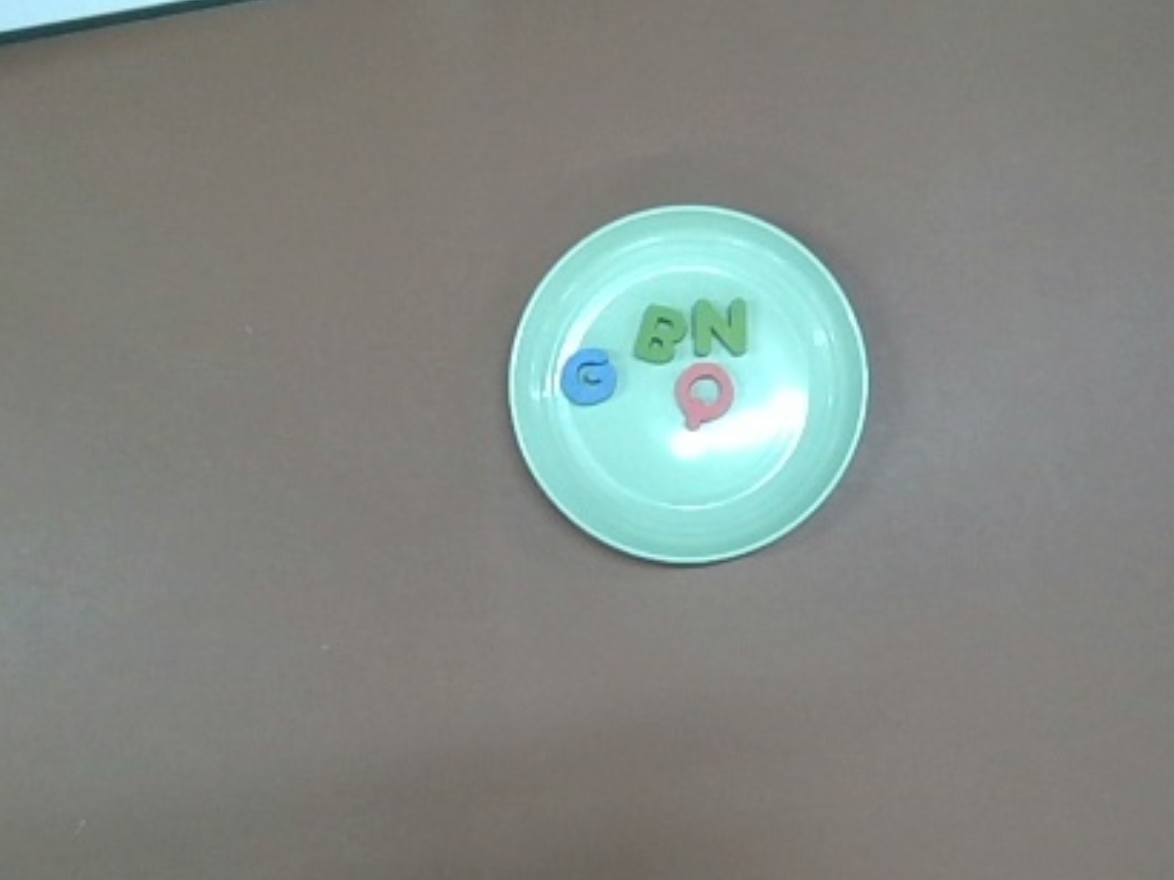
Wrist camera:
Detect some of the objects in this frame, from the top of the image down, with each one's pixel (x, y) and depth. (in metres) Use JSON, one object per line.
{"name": "green letter", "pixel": [729, 330], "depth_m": 0.629}
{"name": "green letter", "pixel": [661, 332], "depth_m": 0.631}
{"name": "blue letter", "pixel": [589, 375], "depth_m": 0.631}
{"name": "light green plate", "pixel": [689, 384], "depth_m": 0.630}

